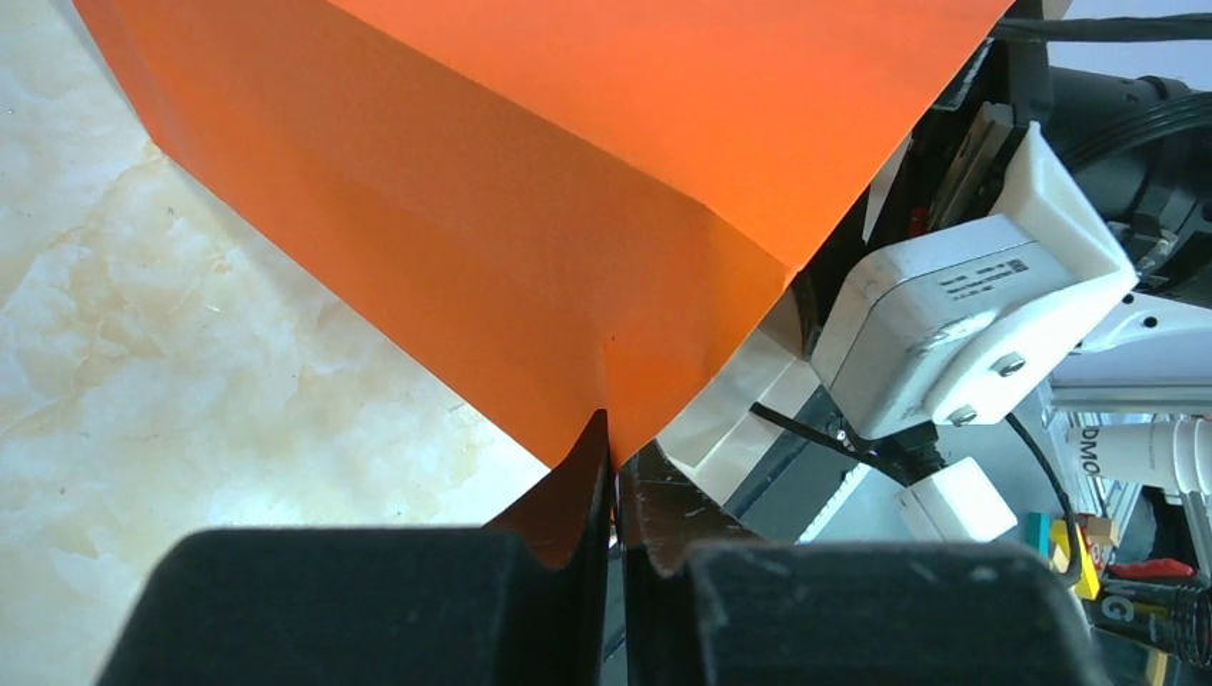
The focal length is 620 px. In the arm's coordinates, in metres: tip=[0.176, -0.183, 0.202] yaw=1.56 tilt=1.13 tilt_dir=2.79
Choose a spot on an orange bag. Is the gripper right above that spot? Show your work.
Orange bag: at (473, 157)
Spot straight below the gripper: (389, 427)
Error right in the image ≈ -0.048 m, after correcting for the viewing angle (in raw pixels, the point is right of the landing spot)
Error up in the image ≈ 0.044 m
Image right, in the arm's axes = (cos(yaw), sin(yaw)) = (cos(1.56), sin(1.56)) = (0.011, 1.000)
Image up, in the arm's axes = (-sin(yaw), cos(yaw)) = (-1.000, 0.011)
Move = error right × image right + error up × image up = -0.048 × (0.011, 1.000) + 0.044 × (-1.000, 0.011) = (-0.045, -0.048) m
New position = tip + move = (0.176, -0.183) + (-0.045, -0.048) = (0.131, -0.231) m
Length of the move = √((-0.045)² + (-0.048)²) = 0.066 m
Lined up (within 0.02 m)? 0.066 ≥ 0.02, so no
